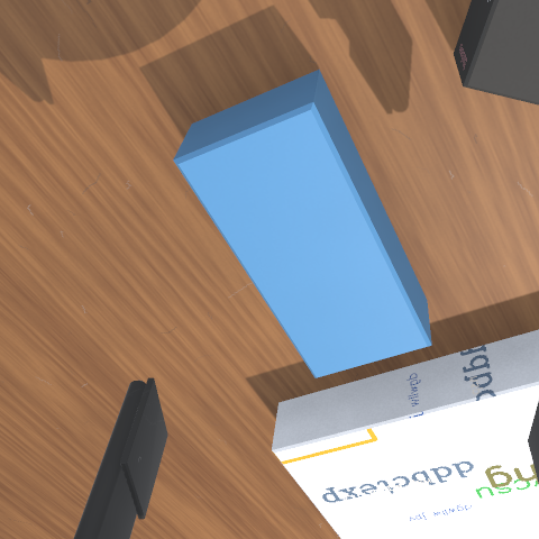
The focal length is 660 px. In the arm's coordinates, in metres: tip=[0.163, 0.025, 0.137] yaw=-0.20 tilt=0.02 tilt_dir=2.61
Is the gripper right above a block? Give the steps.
Block: at (308, 226)
Spot straight below the gripper: (352, 275)
Offset right in the picture ≈ -0.011 m
Offset up in the picture ≈ 0.016 m
Picture right, in the arm's axes = (cos(yaw), sin(yaw)) = (cos(-0.20), sin(-0.20)) = (0.980, -0.199)
Picture up, in the arm's axes = (-sin(yaw), cos(yaw)) = (0.199, 0.980)
Move = offset right * picture right + offset up * picture up = -0.011 * (0.980, -0.199) + 0.016 * (0.199, 0.980) = (-0.008, 0.018) m
Target = tip + move = (0.163, 0.025) + (-0.008, 0.018) = (0.155, 0.043) m
Distance to move = sqrt((-0.008)^2 + 0.018^2) = 0.01970 m
Lined up (within 0.02 m)? 0.01970 < 0.02, so yes
